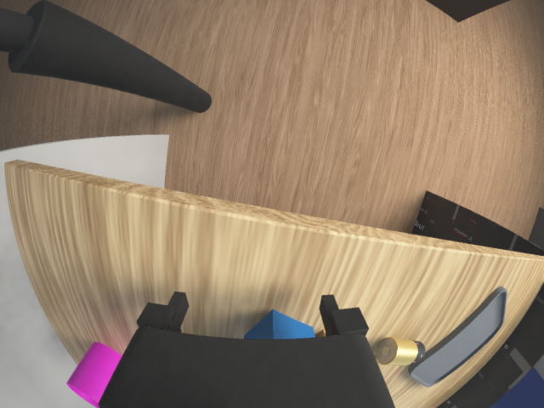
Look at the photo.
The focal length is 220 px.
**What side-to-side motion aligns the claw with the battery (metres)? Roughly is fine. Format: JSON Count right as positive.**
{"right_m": 0.15}

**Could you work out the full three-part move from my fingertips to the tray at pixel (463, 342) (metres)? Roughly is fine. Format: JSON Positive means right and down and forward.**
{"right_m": 0.35, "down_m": 0.18, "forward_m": 0.01}

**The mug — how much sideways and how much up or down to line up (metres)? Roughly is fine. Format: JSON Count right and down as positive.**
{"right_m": -0.22, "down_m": 0.15}

